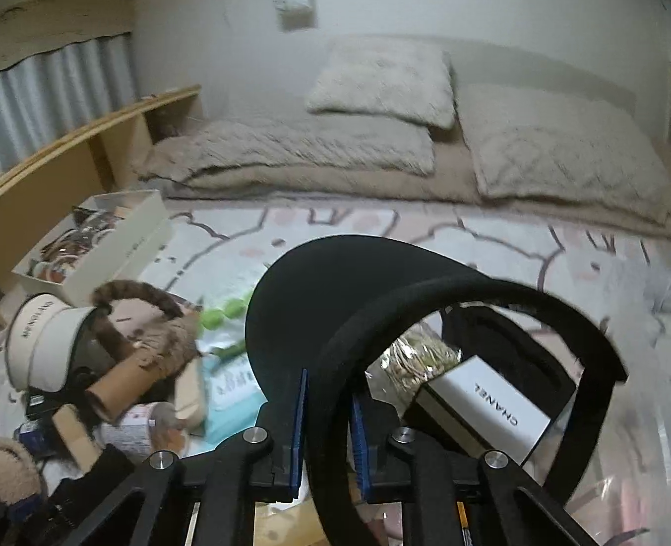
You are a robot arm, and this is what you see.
From the camera's viewpoint, is point 433,355 closer in than point 490,90?
Options: No | Yes
Yes
Which is nearer to us in this shot, point 399,56 or point 413,366?
Options: point 399,56 | point 413,366
point 413,366
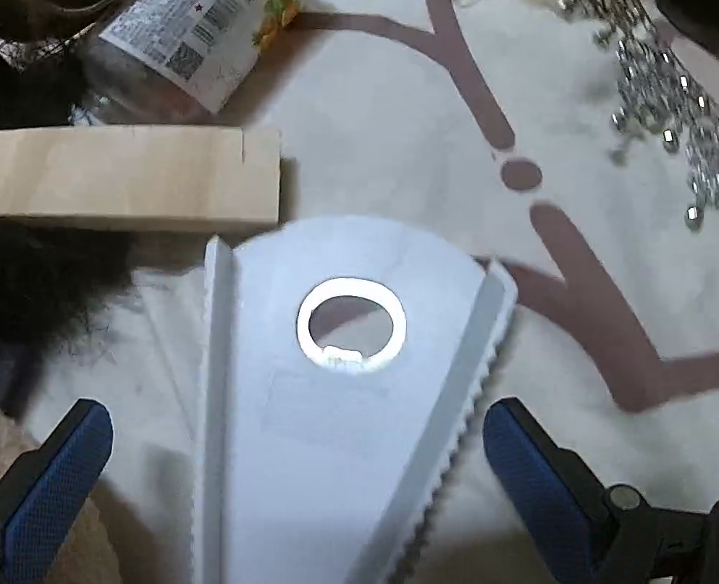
From the camera's viewpoint, is point 214,574 closer in than point 169,415?
Options: No | Yes
Yes
Which is nearer to us in this shot, point 628,270 or point 524,506?
Options: point 524,506 | point 628,270
point 524,506
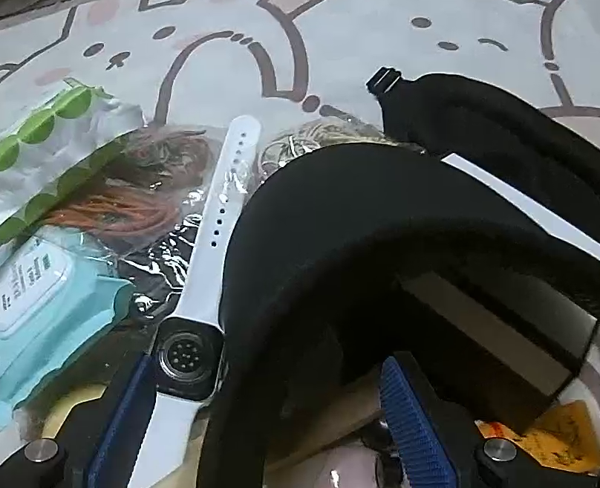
From the camera's viewpoint, is point 327,429 closer in than point 545,23?
Options: No | Yes
Yes
Which is nearer to us in this shot, point 127,301 or point 432,475?
Options: point 432,475 | point 127,301
point 432,475
